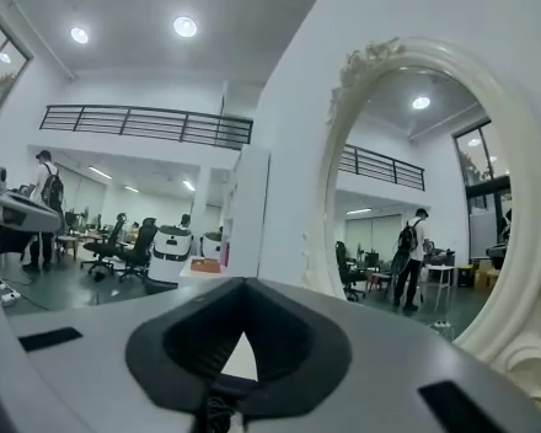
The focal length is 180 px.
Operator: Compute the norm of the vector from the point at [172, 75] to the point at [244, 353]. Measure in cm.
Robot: 566 cm.
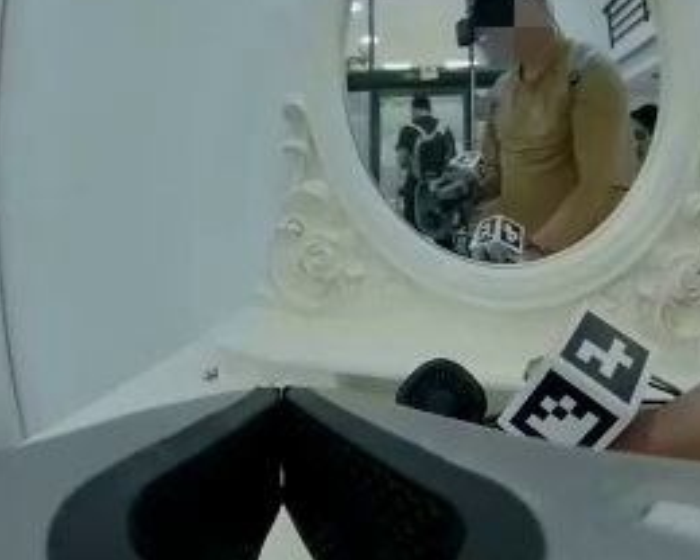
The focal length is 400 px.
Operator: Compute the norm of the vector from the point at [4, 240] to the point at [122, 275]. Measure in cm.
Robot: 48 cm.
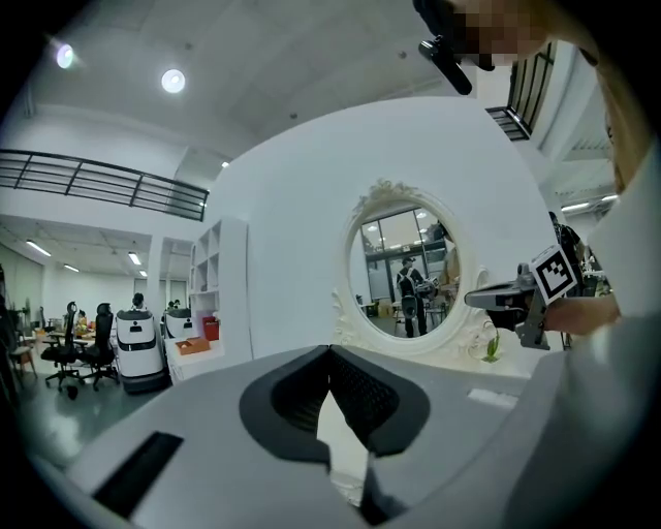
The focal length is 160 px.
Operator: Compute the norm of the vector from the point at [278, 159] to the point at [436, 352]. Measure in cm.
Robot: 172 cm.
